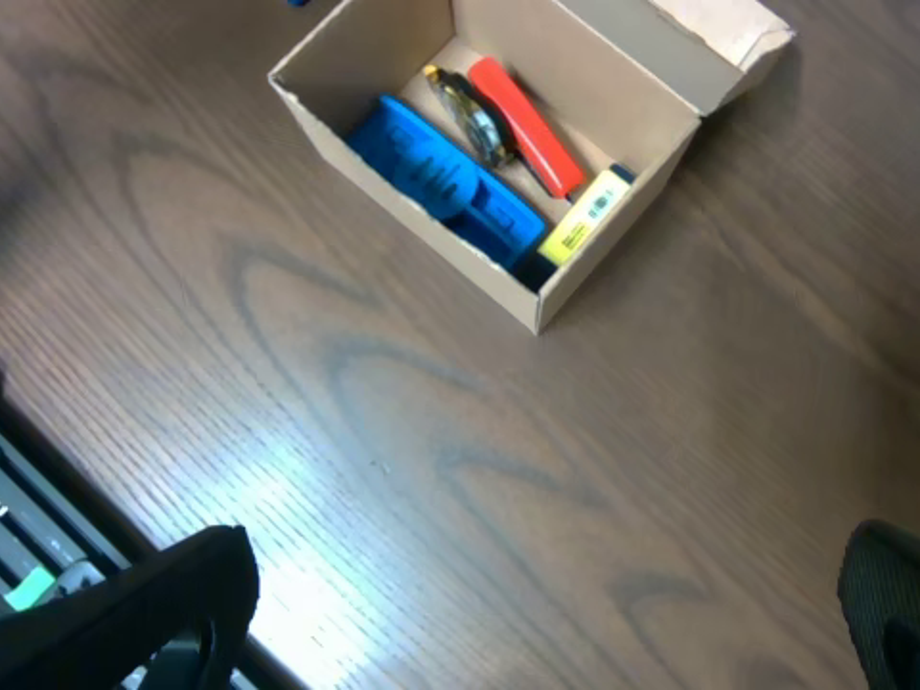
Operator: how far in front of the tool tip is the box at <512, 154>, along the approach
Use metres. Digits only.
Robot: 0.354
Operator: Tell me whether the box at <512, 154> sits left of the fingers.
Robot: yes
